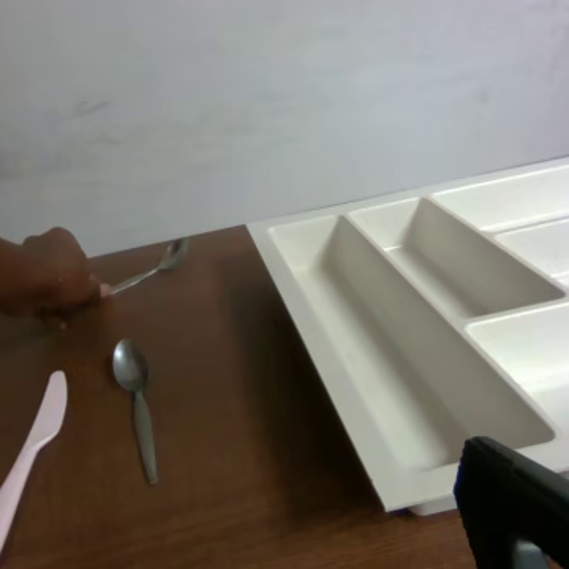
Suppose the metal spoon at (130, 369) and a cup placed at the exact middle of the image trade positions. Which way does the cup travel, right or left?
Answer:
left
If someone wants to set a spoon beside the metal spoon at (130, 369) on the side opposite the gripper, which side, right or left, in the camera's view should they use?
Answer:
left
